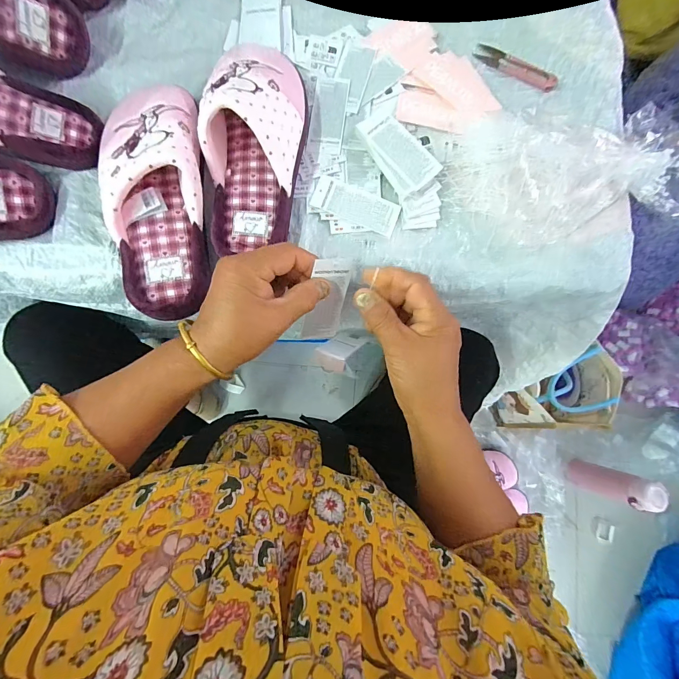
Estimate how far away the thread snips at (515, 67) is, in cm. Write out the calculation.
Edges: (474, 49), (555, 87)
True size across the view ≈ 10.9 cm
Apparent size = √((555 − 474)² + (87 − 49)²) = 89 px
Focal length ≈ 340 px
Depth = focal length × true size / apparent size = 340 × 10.9 / 89 = 41.6 cm
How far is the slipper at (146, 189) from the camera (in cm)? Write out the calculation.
Edges: (145, 88), (163, 320)
True size across the view ≈ 22.4 cm
Apparent size = √((163 − 145)² + (320 − 88)²) = 233 px
Depth = focal length × true size / apparent size = 340 × 22.4 / 233 = 32.7 cm
